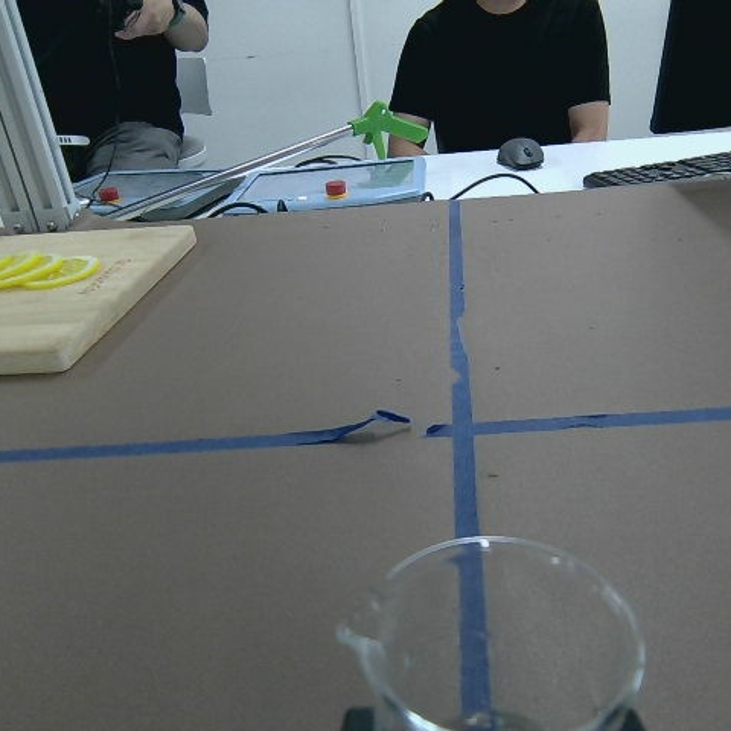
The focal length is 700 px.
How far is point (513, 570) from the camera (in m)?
0.25
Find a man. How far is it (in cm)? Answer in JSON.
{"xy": [494, 72], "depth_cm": 155.8}
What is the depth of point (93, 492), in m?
0.32
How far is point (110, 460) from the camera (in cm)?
34.2
